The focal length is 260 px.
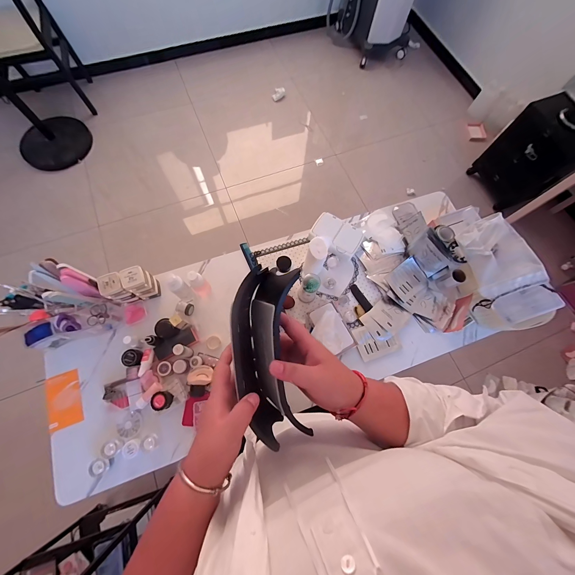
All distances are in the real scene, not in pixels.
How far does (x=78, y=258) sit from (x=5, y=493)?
1.17 metres

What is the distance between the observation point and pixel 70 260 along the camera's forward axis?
4.966 feet

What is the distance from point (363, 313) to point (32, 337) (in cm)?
76.4

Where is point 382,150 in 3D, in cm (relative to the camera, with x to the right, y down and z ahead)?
(64.5, -92.5, 177.1)

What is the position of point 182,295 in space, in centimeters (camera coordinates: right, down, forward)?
(-25.2, 2.0, 62.9)

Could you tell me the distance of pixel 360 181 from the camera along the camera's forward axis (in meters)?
1.77

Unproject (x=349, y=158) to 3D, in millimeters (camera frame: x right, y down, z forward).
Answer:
(419, -868, 1772)

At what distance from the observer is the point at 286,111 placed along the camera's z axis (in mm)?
2159

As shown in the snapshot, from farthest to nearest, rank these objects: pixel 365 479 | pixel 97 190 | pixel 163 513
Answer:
pixel 97 190 > pixel 163 513 > pixel 365 479

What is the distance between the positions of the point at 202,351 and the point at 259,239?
111.8 centimetres

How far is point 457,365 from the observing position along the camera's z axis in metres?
1.39

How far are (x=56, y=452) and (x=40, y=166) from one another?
183.7 cm

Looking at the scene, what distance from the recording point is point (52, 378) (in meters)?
0.62

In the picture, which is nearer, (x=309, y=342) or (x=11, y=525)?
(x=309, y=342)

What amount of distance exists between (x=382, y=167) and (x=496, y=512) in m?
1.94

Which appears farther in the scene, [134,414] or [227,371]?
[134,414]

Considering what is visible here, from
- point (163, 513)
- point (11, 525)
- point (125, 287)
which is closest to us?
point (163, 513)

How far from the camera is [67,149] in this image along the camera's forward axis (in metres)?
1.64

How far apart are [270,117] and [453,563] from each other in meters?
2.69

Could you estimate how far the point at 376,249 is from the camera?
2.410ft

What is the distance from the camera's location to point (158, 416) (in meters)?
0.59

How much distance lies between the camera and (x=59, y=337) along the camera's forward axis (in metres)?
0.62

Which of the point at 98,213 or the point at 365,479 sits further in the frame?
the point at 98,213
